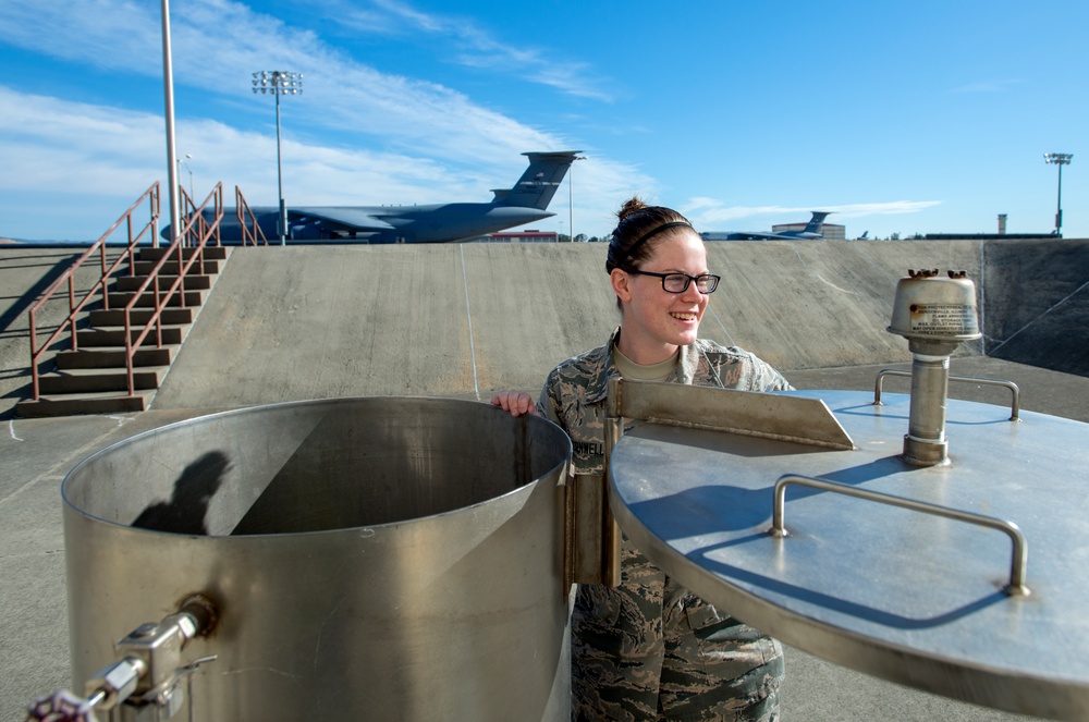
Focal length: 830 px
Quick question, how long is the curved tube handle @ (915, 506)?
Options: 15.1cm | 34.5cm | 10.0cm | 22.8cm
=> 34.5cm
distance camera the curved tube handle @ (915, 506)
Options: 25.5cm | 53.2cm | 111.0cm
=> 111.0cm
